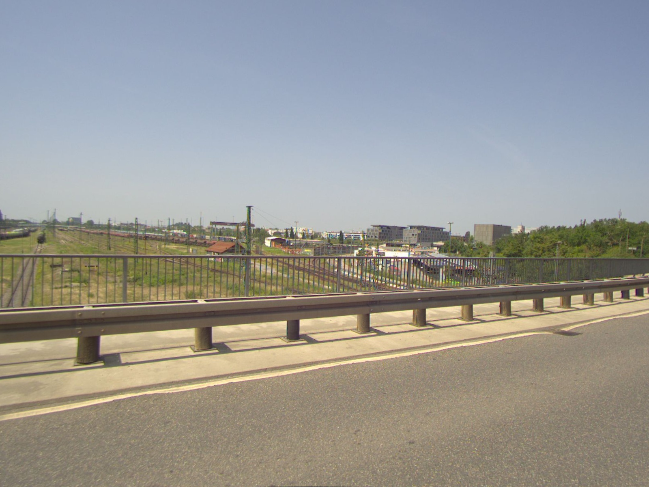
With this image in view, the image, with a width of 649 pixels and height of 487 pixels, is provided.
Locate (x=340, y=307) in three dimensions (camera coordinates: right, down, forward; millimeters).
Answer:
(243, 927, 6000)

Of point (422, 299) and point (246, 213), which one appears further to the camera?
point (246, 213)

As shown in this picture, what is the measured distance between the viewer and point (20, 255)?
6.29 metres

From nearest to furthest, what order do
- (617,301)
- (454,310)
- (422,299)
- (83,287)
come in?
1. (422,299)
2. (454,310)
3. (617,301)
4. (83,287)

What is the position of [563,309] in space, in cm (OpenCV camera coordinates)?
(563, 151, 959)

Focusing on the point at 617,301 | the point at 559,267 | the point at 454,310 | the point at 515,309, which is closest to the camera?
the point at 454,310

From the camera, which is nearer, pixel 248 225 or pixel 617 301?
pixel 617 301

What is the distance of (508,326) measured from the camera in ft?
25.2

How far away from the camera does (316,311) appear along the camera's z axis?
5.79 meters

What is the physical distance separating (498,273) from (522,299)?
3.02 metres

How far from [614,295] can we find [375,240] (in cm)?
4895

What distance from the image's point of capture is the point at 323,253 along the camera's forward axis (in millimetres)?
9322

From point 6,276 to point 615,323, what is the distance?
3465 inches

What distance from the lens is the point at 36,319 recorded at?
133 ft

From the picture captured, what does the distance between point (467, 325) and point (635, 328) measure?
359cm

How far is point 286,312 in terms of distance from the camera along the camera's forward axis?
548 cm

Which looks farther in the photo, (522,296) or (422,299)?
(522,296)

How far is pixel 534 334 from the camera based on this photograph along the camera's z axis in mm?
7224

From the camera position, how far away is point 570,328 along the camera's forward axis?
804cm

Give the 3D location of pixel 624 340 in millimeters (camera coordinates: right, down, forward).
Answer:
(5182, 1611, 7055)

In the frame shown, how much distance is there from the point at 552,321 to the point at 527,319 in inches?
23.5

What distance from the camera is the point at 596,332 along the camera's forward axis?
25.0 feet

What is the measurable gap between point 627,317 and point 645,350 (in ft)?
12.9
